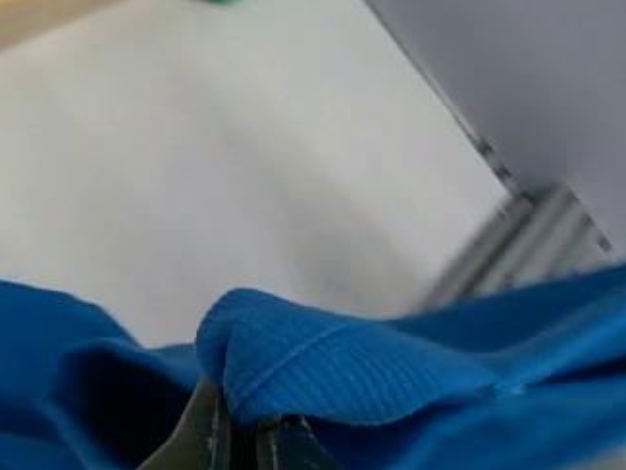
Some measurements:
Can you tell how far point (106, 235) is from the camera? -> 47.0 cm or so.
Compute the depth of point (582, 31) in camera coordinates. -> Maybe 71.9 cm.
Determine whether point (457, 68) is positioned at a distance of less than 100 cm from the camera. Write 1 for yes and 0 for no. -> 1
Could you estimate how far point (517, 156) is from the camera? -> Close to 81.9 cm.
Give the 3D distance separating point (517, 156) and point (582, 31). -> Somewhere around 14.7 cm.
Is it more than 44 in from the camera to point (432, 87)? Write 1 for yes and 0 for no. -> 0
